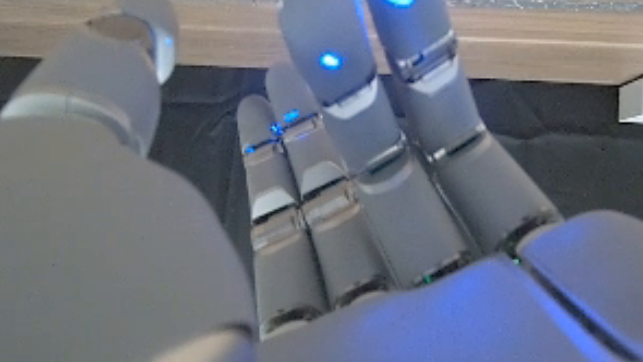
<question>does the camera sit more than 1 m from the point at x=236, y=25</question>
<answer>nope</answer>
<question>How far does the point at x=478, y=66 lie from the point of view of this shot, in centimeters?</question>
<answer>57.4 cm from the camera.</answer>
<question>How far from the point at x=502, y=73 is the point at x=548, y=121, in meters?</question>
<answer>My estimate is 0.092 m.</answer>
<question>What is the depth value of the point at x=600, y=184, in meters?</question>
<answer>Its depth is about 0.607 m.</answer>
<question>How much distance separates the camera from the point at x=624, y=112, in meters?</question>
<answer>That's 0.591 m.</answer>
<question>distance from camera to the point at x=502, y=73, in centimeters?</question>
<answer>Somewhere near 59.6 cm.</answer>
